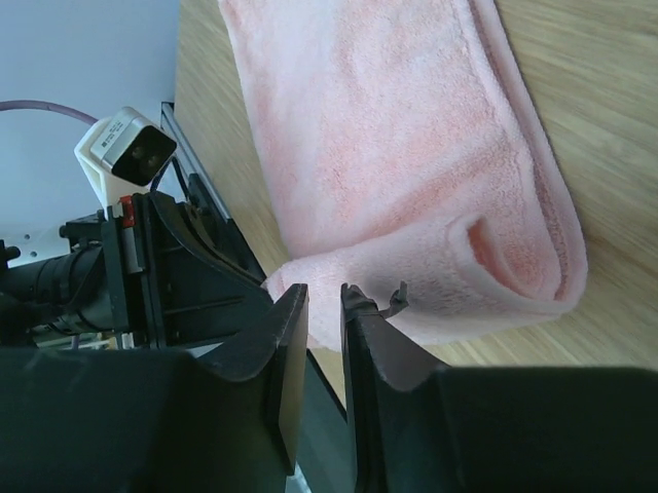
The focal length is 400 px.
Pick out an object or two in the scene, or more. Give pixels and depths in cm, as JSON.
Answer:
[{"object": "towel", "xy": [391, 134], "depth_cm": 20.7}]

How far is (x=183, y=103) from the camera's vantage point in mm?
578

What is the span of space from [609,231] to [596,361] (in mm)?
48

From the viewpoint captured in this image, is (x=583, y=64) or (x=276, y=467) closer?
(x=276, y=467)

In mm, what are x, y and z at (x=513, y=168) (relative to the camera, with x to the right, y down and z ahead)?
(72, -30, 158)

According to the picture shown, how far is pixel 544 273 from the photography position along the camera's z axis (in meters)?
0.15

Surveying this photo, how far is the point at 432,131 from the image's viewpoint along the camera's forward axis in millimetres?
186

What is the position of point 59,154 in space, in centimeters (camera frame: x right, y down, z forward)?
(-43.9, -14.8, 64.4)

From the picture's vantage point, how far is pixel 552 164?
150mm

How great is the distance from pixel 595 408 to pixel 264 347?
6.5 cm

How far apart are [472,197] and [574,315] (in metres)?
0.06

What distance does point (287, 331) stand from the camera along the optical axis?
0.10 metres

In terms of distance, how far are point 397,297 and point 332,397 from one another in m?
0.18

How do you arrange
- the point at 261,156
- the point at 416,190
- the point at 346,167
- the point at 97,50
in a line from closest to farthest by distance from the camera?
the point at 416,190 → the point at 346,167 → the point at 261,156 → the point at 97,50

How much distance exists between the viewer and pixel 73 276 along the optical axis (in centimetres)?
25.3

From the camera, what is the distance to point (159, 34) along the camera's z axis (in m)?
0.60

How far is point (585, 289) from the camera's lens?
0.15 metres

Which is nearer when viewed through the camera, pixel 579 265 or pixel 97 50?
pixel 579 265
